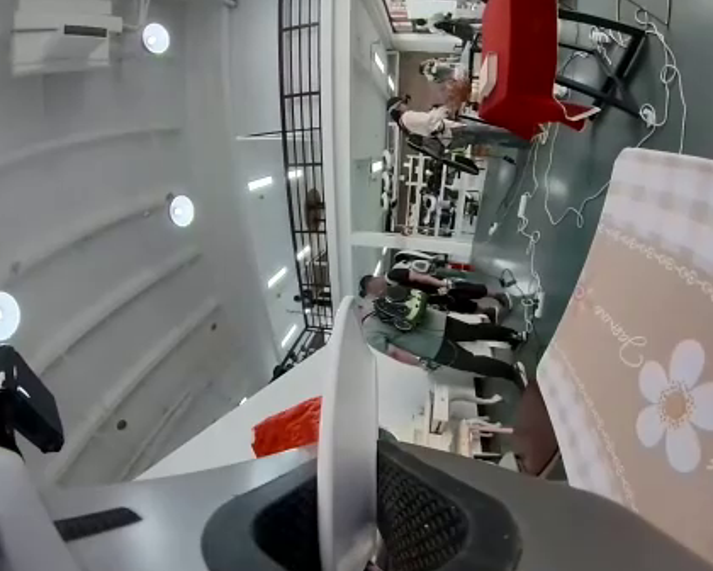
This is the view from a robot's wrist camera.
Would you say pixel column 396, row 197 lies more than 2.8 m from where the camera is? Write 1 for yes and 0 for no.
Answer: 1
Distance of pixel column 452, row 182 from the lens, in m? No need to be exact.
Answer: 5.0 m.
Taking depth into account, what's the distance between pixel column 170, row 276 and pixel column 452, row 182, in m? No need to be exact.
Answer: 6.5 m.
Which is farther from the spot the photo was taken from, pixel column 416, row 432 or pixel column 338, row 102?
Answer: Pixel column 338, row 102.
